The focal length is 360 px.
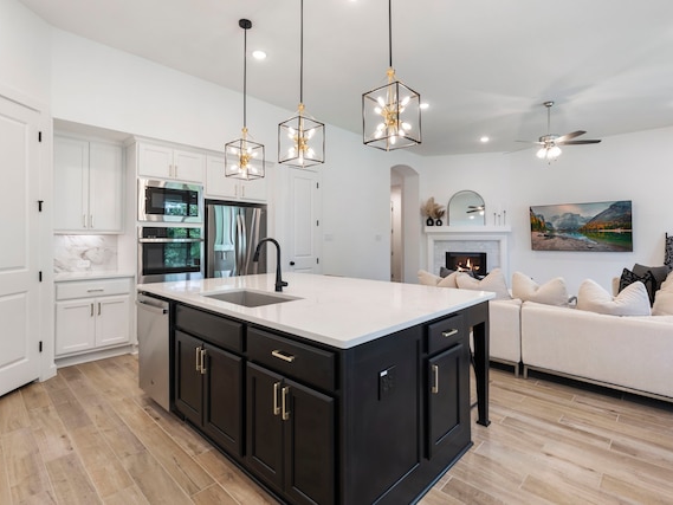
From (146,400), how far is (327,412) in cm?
205

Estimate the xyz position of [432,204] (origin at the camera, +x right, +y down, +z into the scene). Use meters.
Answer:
(2.10, -1.06, 7.91)

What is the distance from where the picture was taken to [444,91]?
180 inches

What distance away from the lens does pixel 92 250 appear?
3955 mm

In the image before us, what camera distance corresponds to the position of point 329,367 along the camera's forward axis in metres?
1.34

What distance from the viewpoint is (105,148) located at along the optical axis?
383 cm

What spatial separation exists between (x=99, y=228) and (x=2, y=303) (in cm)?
123

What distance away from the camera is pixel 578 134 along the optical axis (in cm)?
448

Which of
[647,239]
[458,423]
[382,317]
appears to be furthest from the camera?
[647,239]

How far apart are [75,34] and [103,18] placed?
490 mm

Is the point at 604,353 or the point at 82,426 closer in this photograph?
the point at 82,426

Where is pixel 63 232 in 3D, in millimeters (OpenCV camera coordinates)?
(-2752, -202, 3578)

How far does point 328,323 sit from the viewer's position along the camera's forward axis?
1.51 meters

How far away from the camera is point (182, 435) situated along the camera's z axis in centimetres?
224

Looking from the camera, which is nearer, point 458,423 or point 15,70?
point 458,423

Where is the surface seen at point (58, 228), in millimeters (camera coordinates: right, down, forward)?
(-2766, -235, 3535)

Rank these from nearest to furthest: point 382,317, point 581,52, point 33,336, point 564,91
point 382,317, point 33,336, point 581,52, point 564,91

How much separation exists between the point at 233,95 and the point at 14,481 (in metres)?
4.16

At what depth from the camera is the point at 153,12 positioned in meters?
3.00

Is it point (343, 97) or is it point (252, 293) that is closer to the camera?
point (252, 293)

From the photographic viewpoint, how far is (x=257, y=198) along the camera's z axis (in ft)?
15.4

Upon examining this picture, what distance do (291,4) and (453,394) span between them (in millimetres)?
3110

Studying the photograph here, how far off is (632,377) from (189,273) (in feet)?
13.7
